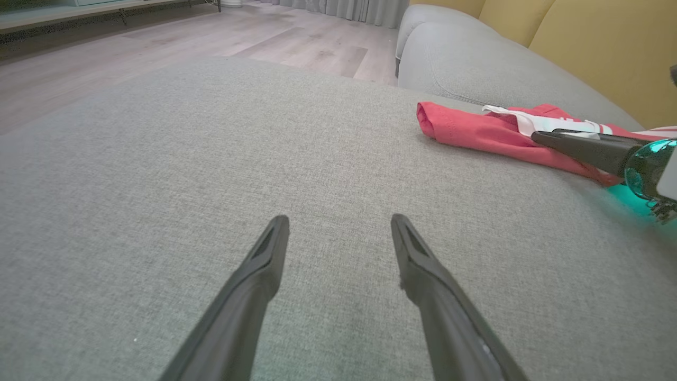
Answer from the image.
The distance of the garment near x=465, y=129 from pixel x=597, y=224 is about 124 millimeters.
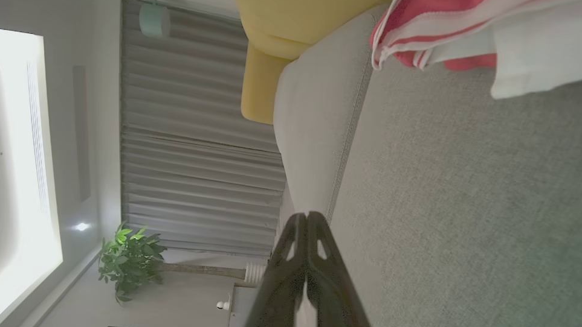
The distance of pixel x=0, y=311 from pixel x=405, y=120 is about 3443 millimeters.
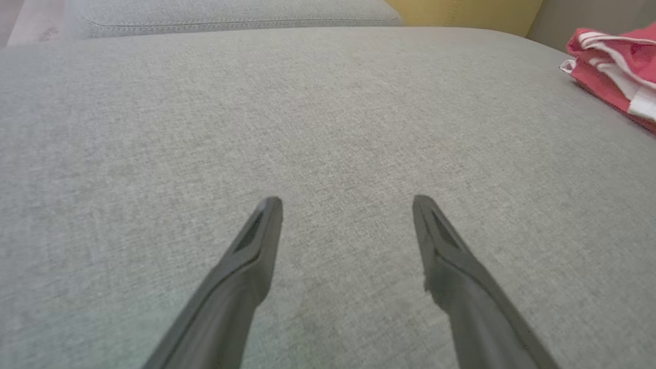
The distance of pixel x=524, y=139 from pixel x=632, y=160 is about 90 millimeters.
